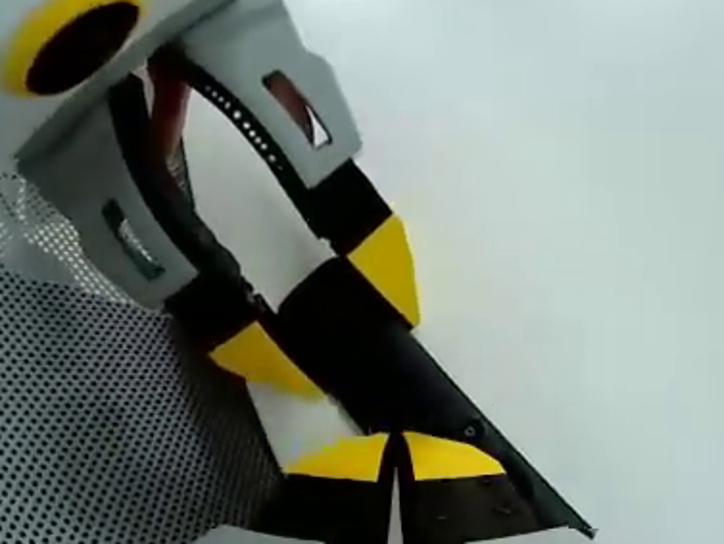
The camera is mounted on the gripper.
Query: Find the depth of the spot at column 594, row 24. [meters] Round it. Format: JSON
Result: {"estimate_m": 0.20}
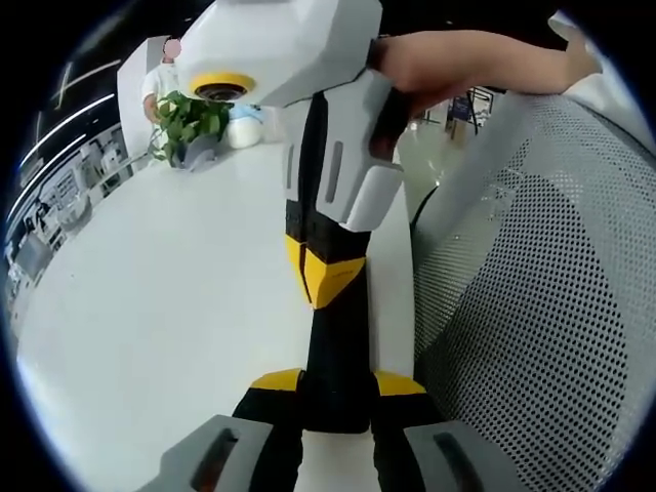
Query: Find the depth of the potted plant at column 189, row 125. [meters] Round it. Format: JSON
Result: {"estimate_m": 0.41}
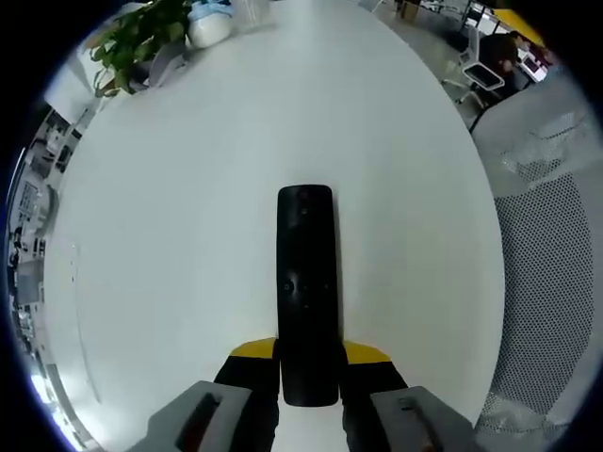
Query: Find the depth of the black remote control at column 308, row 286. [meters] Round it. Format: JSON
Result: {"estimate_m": 0.11}
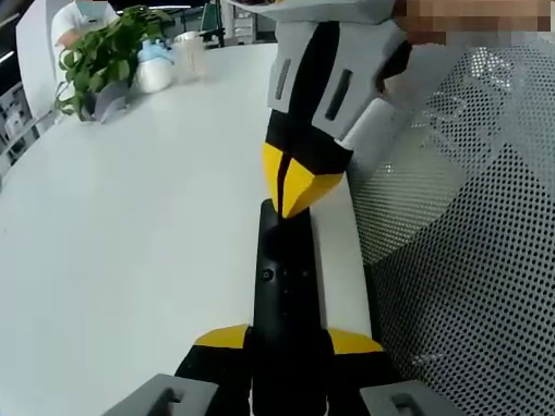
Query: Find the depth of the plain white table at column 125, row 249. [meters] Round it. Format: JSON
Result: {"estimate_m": 0.17}
